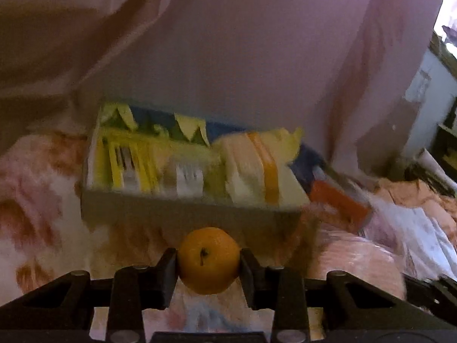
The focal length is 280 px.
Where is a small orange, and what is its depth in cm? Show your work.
Pixel: (208, 254)
Opposite edges: (208, 227), (208, 294)
Apparent size = 294 − 227 = 67 px
Actual size ≈ 3.5 cm
Depth = focal length × actual size / apparent size = 280 × 3.5 / 67 = 14.6 cm
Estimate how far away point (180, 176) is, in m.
0.265
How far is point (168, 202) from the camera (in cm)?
22.1
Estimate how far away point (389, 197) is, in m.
0.655
